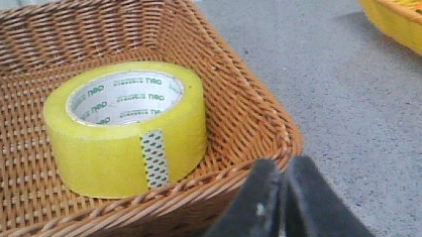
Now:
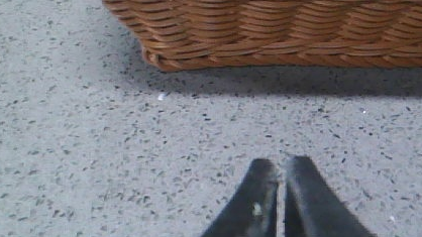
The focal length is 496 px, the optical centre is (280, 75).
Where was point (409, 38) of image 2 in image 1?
[167, 230]
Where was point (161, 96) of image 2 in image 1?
out of view
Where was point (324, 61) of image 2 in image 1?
out of view
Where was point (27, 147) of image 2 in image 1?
out of view
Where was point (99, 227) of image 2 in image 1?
out of view
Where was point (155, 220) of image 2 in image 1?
out of view
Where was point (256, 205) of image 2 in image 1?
on the gripper
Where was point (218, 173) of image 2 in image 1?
out of view
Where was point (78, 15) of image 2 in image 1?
out of view
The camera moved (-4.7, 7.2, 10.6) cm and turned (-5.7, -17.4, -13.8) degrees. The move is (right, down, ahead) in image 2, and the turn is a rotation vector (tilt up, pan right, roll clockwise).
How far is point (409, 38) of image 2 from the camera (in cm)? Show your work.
Match in image 1: (167, 230)
Lens distortion: small
Without the rotation = (167, 230) rotated by (5.7, 17.4, 13.8) degrees = (293, 162)
Disparity in y = 162 - 38 = 124 px
Pixels from centre = 162 - 75 = 87 px
Depth = (focal length * move down - pixels from centre * move ahead) / disparity = (496 * 7.2 - 87 * 10.6) / 124 = (3571.2 - 922.2) / 124 = 2649 / 124 = 21.4 cm
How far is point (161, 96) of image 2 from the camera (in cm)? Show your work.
Match in image 1: out of view, so can't triangulate
Depth ~ 21.8 cm
